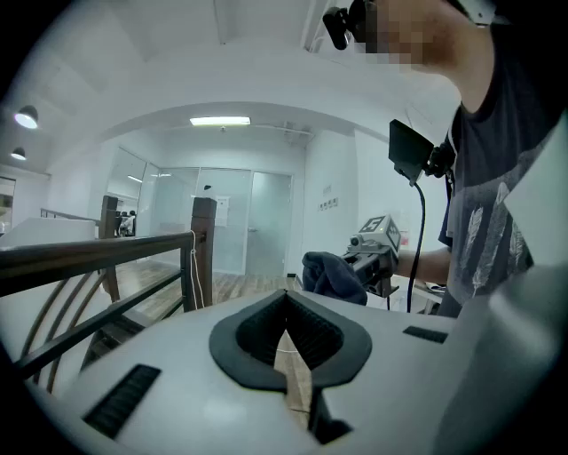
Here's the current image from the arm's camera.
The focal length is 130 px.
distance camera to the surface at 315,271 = 0.18 metres
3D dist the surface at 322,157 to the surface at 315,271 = 2.09 metres
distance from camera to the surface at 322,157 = 1.87 metres
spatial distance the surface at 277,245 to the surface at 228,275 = 1.21 metres
